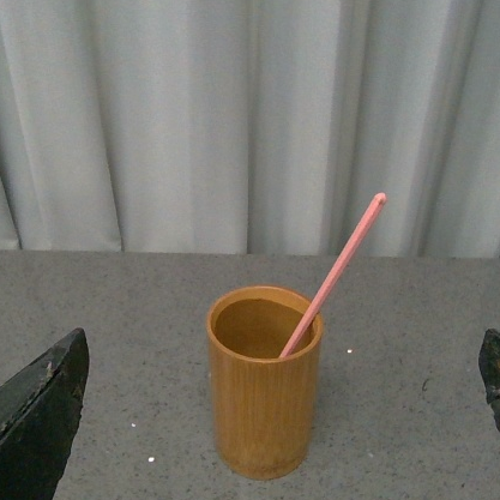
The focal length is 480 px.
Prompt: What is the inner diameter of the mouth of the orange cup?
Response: 2.9 in

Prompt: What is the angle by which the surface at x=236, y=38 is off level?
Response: 88°

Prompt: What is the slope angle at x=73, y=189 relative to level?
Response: 86°

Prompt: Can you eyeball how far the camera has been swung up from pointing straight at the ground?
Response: 57°

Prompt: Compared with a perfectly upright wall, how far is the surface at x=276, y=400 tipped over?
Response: 1°

